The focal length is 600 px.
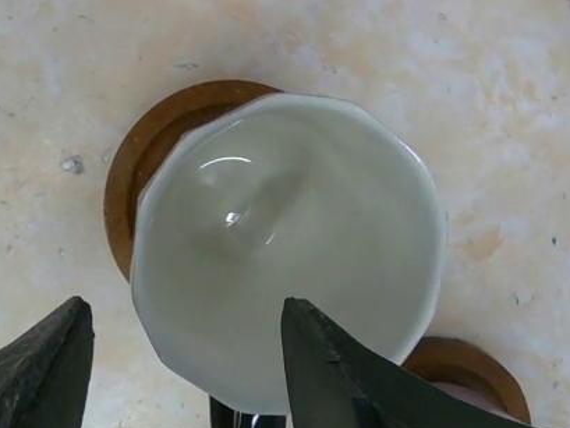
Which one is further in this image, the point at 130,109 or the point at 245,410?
the point at 130,109

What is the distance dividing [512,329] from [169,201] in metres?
0.225

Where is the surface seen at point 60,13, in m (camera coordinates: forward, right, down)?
(0.241, -0.093, -0.083)

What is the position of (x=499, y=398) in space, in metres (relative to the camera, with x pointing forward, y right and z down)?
(0.308, 0.103, 0.090)

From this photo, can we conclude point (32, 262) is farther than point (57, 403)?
Yes

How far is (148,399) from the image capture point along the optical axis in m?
0.273

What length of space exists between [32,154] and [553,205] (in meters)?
0.247

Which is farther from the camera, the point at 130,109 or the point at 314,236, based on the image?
the point at 130,109

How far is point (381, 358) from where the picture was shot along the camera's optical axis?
104 mm

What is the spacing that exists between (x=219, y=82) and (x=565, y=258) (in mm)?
193

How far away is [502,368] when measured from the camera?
0.310m

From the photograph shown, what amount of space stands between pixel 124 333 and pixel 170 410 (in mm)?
44

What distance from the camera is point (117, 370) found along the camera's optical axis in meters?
0.268

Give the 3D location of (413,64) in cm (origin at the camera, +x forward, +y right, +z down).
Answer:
(28.3, 5.6, -6.7)

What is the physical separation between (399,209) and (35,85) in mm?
162

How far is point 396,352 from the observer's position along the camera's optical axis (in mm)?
166

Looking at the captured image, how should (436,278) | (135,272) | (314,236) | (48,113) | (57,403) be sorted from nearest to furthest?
(57,403) < (135,272) < (436,278) < (314,236) < (48,113)

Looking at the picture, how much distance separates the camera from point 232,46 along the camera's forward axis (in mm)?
261

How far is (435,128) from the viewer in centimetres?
29.0

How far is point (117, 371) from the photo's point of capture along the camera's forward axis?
26.8 centimetres

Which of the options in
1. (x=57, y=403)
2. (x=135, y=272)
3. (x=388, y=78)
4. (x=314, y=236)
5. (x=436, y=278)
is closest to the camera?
(x=57, y=403)

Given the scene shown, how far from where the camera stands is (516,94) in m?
0.298

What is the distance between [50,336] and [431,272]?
0.101 meters
